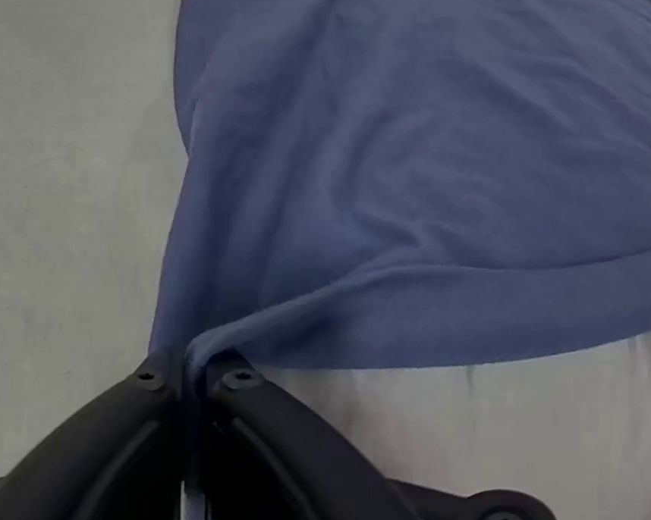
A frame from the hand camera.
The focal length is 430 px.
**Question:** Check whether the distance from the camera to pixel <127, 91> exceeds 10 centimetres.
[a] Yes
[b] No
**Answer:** a

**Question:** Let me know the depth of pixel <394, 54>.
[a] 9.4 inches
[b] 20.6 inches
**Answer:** a

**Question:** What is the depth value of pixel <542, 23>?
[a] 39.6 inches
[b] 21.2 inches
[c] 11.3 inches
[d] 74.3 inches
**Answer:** c

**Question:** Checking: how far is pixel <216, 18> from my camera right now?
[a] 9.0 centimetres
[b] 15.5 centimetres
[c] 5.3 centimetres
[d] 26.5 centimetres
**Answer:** d

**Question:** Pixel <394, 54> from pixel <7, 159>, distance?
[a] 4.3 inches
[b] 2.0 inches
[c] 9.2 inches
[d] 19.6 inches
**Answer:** c

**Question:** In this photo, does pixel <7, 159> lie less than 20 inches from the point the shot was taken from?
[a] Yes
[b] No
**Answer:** a

